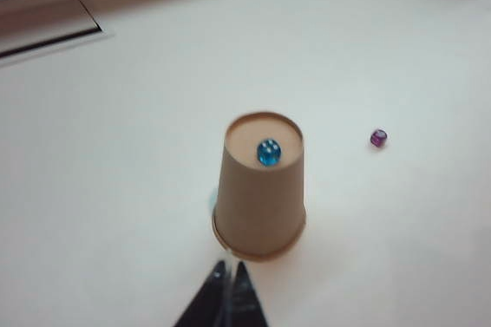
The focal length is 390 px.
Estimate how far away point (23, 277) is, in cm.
27.5
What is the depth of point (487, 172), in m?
0.374
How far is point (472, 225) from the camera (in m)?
0.331
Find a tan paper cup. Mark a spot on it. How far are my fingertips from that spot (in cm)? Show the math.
Where the fingertips would meet: at (229, 277), depth: about 9.5 cm
Tan paper cup: at (258, 216), depth: about 27.5 cm
Ahead = object depth - fingertip depth = 27.5 - 9.5 = 18.0 cm
Right of the fingertips: about 0.3 cm
Down from the fingertips: about 2.9 cm
Distance = sqrt(ahead^2 + right^2 + down^2) = sqrt(18.0^2 + 0.3^2 + 2.9^2) = 18.2 cm
